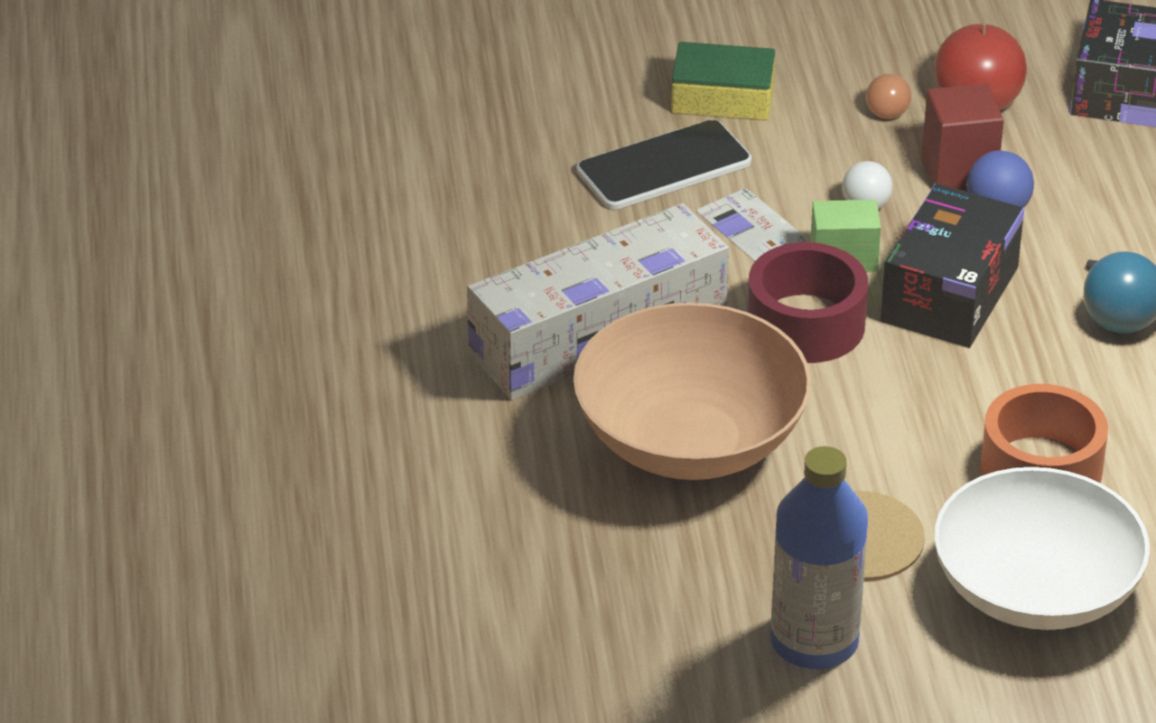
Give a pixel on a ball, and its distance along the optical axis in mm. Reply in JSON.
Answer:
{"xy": [889, 96], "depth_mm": 3076}

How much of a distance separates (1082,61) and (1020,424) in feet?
1.436

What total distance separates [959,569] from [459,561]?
37.9 cm

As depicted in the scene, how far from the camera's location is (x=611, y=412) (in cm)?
278.3

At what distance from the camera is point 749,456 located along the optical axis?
269.1cm

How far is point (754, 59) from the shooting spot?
310.4 centimetres

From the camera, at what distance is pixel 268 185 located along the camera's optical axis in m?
3.031

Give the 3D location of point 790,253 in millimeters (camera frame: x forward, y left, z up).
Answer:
(2887, -175, 89)

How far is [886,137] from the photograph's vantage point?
3.083m

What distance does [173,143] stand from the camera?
10.094 ft

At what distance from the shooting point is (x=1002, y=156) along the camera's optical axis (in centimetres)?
296.9

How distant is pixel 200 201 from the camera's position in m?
3.014

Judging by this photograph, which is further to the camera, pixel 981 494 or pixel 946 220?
pixel 946 220

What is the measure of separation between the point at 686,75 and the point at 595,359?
1.310 feet

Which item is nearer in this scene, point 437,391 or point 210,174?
point 437,391

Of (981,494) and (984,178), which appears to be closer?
(981,494)

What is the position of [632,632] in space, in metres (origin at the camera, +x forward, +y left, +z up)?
(2.621, -0.041, -0.201)

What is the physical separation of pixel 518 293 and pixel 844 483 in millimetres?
403

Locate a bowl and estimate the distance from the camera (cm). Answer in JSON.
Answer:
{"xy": [692, 389], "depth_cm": 281.9}
